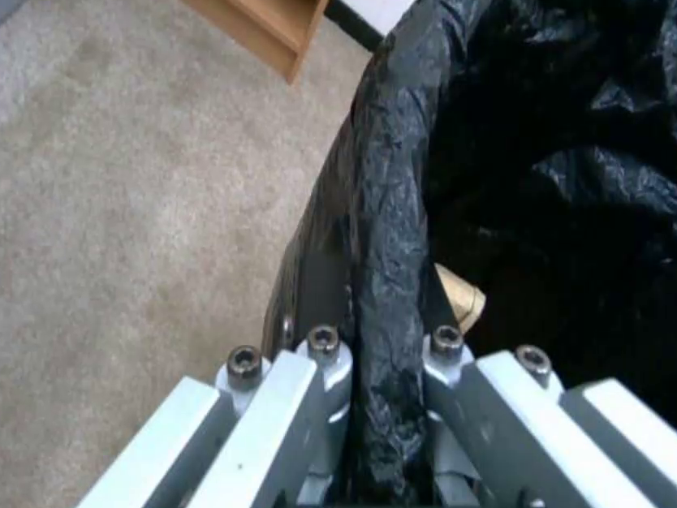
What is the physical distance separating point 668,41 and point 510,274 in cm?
10.7

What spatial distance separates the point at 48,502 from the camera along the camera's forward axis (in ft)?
1.12

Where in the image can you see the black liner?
(388, 223)

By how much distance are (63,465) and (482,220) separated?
394 millimetres

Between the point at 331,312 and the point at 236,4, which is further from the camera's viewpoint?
the point at 236,4

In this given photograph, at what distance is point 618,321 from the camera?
220 mm

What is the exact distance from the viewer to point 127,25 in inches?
25.69

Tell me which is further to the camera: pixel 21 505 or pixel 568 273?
pixel 21 505

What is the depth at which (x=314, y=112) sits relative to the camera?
834 millimetres

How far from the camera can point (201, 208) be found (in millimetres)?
568

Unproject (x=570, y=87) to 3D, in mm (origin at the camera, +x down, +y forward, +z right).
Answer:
(-53, 172, 99)

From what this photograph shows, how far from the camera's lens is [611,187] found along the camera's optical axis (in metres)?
0.20

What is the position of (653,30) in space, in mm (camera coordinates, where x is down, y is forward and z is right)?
(-66, 160, 124)

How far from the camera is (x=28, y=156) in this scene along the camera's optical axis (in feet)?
1.53

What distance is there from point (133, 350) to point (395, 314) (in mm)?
429

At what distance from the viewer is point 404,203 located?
0.314 feet

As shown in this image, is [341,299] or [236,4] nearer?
[341,299]
